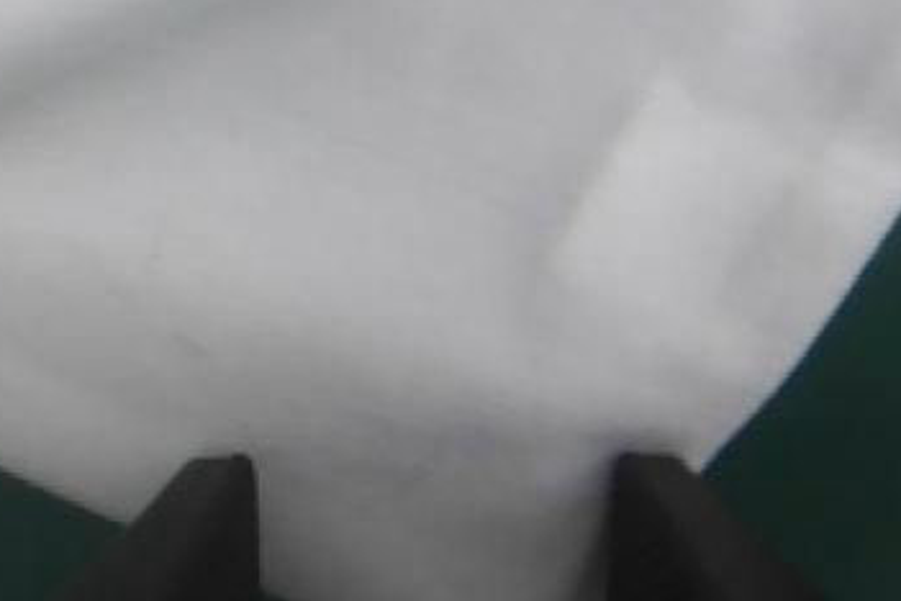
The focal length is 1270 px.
(1) Give the up/down error between the gripper's forward axis and the T-shirt at [237, 44], measured in the wrist camera view. Report lengths in cm. Leave out the unit. Use signs: + is up.
Solution: 4.5
(2) What's the approach distance from the fingertips to the T-shirt at [237, 44] in cm? Leave out the unit.
Solution: 1.9
(3) Should the TCP slide left or right to align with the T-shirt at [237, 44]?
Solution: left
